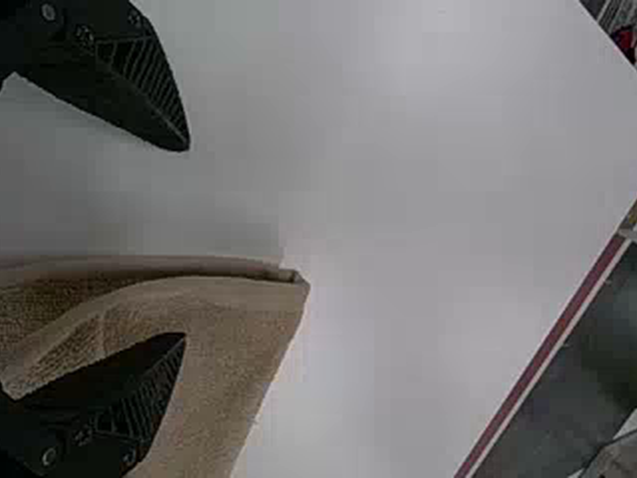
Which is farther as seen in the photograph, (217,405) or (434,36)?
(217,405)

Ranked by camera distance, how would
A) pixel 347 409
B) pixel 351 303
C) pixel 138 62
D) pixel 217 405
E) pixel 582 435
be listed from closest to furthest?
pixel 138 62, pixel 217 405, pixel 351 303, pixel 347 409, pixel 582 435

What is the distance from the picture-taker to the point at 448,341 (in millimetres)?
386

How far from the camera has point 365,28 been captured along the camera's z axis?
0.20 m

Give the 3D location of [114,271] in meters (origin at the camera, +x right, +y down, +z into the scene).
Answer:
(-0.093, 0.015, 0.204)

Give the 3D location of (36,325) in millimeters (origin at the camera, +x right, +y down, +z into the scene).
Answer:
(-125, 39, 200)

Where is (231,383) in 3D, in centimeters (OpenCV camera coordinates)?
(-5.1, 8.6, 26.0)

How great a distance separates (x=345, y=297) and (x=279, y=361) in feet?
0.20

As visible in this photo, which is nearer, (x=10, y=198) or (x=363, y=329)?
(x=10, y=198)

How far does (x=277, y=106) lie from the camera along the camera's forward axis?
20.3cm

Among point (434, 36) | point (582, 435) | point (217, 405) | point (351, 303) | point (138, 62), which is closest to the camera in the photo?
point (138, 62)

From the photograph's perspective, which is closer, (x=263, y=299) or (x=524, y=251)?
(x=263, y=299)

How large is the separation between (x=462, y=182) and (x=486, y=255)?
0.290 feet

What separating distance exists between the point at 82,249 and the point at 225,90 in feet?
0.31

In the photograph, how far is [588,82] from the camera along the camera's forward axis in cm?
30.1

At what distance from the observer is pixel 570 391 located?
3382mm

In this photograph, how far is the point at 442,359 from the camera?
1.303 ft

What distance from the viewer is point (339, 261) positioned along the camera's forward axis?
273 mm

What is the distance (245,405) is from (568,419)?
447.2 centimetres

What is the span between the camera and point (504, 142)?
11.45 inches

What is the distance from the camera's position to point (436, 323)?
0.36 meters

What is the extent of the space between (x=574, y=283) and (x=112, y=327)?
0.45 meters

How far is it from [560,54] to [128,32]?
26.4cm
